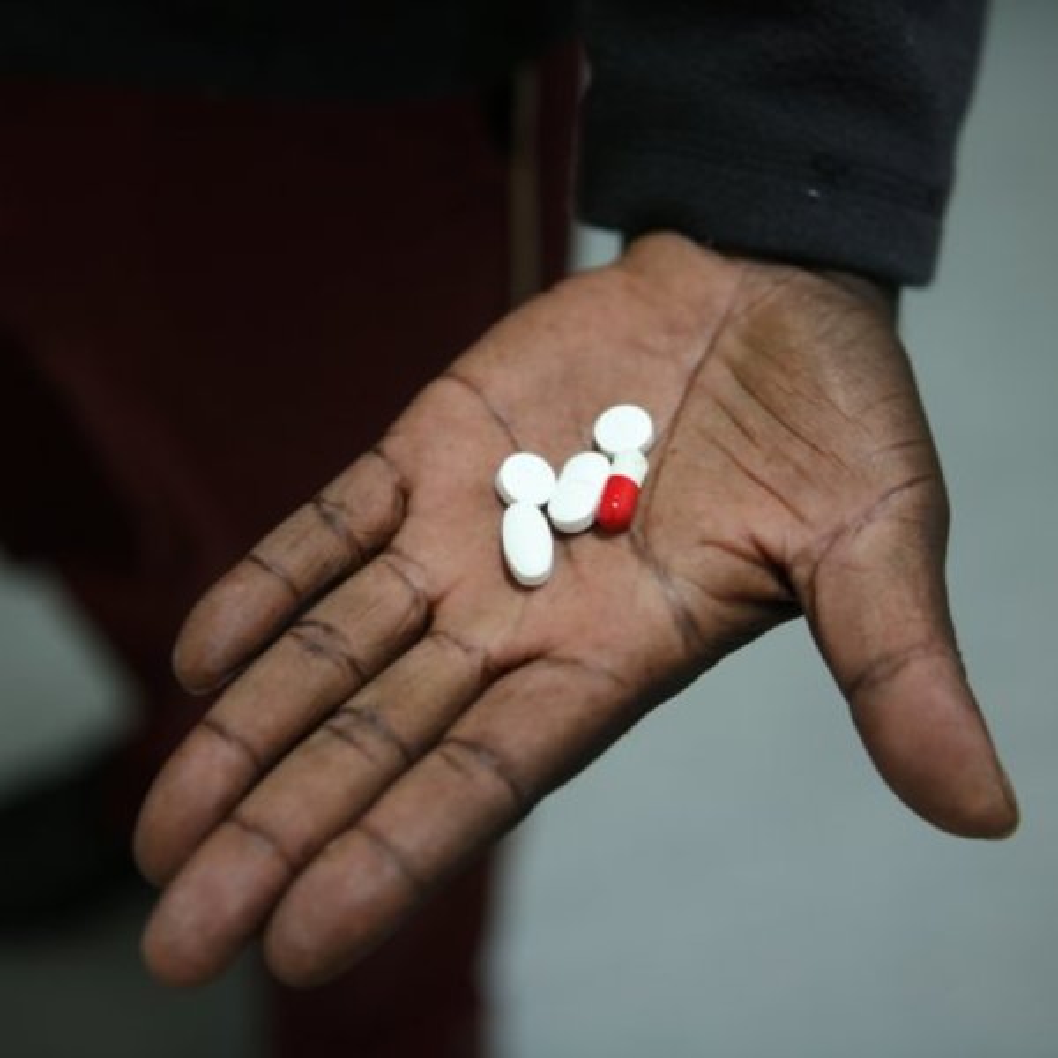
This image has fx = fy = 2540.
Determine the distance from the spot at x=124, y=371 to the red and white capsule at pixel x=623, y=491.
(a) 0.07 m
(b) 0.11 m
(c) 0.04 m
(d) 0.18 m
(d) 0.18 m
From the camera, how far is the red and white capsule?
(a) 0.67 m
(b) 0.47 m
(b) 0.47 m
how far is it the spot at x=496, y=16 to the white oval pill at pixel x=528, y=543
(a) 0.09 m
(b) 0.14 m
(b) 0.14 m
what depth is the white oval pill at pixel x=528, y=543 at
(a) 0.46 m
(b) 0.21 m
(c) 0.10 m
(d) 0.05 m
(a) 0.46 m
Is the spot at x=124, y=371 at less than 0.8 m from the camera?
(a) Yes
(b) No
(a) Yes
